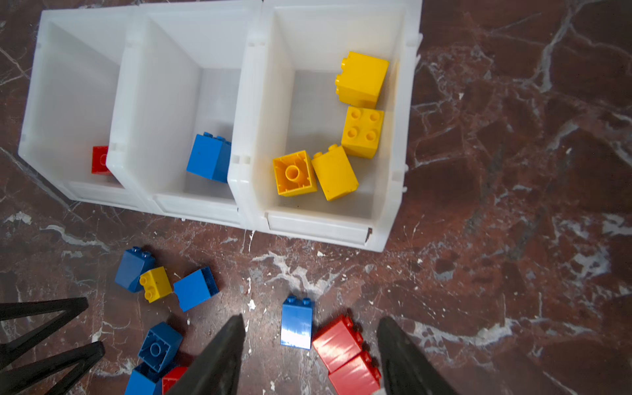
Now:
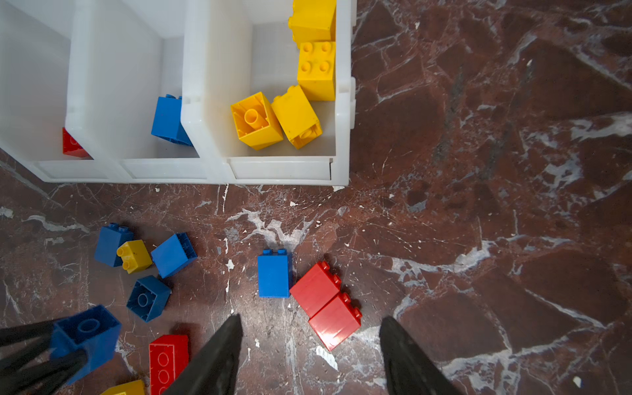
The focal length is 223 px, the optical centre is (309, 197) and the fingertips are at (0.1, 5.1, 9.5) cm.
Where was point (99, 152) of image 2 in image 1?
[135, 187]
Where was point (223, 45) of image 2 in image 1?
[272, 102]
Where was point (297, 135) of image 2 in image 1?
[335, 196]
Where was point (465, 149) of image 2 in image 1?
[497, 226]
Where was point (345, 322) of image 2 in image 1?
[365, 381]
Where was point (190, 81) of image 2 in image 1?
[240, 140]
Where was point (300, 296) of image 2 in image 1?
[321, 348]
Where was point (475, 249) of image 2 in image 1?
[498, 325]
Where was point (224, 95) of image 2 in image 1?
[267, 148]
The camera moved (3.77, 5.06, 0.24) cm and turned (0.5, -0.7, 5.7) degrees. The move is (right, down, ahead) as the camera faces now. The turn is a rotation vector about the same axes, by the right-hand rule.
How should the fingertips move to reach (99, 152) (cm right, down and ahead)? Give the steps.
Same point in image 1: (135, 187)
Lens distortion: small
With the camera's turn undone = (135, 187) rotated by (-0.5, 0.7, -5.7) degrees = (139, 206)
Parallax in y = 206 - 152 = 54 px
Pixels from centre = 206 - 197 = 9 px
Depth = (focal length × move down - pixels from centre × move ahead) / parallax = (223 × 5.06 - 9 × 0.24) / 54 = (1128.38 - 2.16) / 54 = 1126.22 / 54 = 20.9 cm
Right of the camera ≈ -19.7 cm
Down from the camera ≈ -4.0 cm
Offset = (right, down, depth) - fingertips = (-19.7, -4.0, 20.9) - (0.1, 5.1, 9.5) = (-19.8, -9.1, 11.4) cm
Is that point where the fingertips would close? no
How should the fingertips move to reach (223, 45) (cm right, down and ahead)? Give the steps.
Same point in image 1: (272, 102)
Lens distortion: small
With the camera's turn undone = (272, 102) rotated by (-0.5, 0.7, -5.7) degrees = (266, 108)
Parallax in y = 108 - 45 = 63 px
Pixels from centre = 108 - 197 = -89 px
Depth = (focal length × move down - pixels from centre × move ahead) / parallax = (223 × 5.06 - (-89) × 0.24) / 63 = (1128.38 - (-21.36)) / 63 = 1149.74 / 63 = 18.2 cm
Right of the camera ≈ -7.1 cm
Down from the camera ≈ -11.6 cm
Offset = (right, down, depth) - fingertips = (-7.1, -11.6, 18.2) - (0.1, 5.1, 9.5) = (-7.2, -16.7, 8.7) cm
Is that point where the fingertips would close? no
